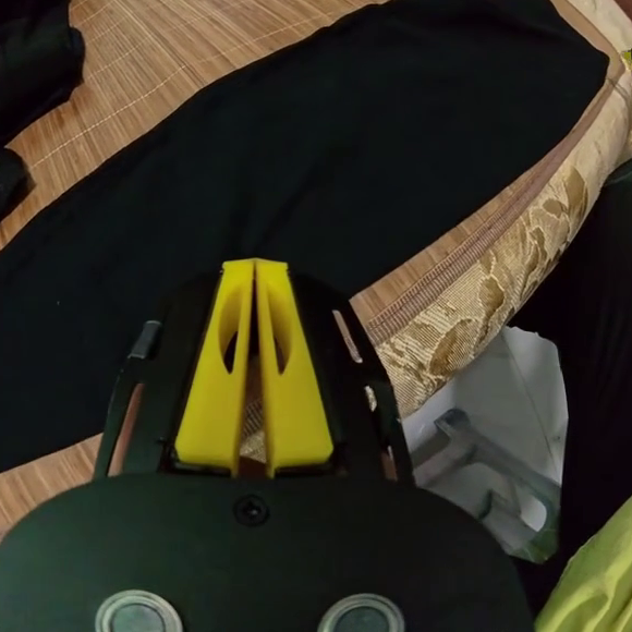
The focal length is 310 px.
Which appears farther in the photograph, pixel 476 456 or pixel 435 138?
pixel 476 456

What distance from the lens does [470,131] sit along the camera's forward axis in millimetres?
214

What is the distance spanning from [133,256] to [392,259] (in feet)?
0.555

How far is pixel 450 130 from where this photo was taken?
209mm

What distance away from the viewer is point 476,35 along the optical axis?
23.5 centimetres

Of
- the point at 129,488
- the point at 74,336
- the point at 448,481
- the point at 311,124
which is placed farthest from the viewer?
the point at 448,481

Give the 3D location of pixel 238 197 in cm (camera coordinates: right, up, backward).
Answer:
(-4.8, 7.5, -18.1)

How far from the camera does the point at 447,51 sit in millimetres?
222

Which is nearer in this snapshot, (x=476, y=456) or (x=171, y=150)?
(x=171, y=150)

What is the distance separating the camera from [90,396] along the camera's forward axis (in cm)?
16.0

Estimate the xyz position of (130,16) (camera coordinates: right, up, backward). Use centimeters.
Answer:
(-18.9, 32.9, -18.8)

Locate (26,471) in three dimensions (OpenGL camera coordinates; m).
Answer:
(-0.201, -0.128, -0.145)

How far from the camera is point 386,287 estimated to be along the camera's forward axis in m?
0.199

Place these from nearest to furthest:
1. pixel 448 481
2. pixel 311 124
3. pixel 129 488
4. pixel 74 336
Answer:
pixel 129 488 → pixel 74 336 → pixel 311 124 → pixel 448 481

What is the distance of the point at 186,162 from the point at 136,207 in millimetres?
47

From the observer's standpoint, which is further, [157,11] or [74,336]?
[157,11]

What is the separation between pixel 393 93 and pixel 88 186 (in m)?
0.251

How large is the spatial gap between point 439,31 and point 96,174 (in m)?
0.366

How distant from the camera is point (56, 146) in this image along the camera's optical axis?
0.558 feet

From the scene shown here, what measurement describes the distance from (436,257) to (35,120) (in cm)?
37.1

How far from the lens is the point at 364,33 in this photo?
8.12 inches

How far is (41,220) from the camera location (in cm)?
16.1

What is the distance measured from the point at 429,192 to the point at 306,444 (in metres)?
0.192
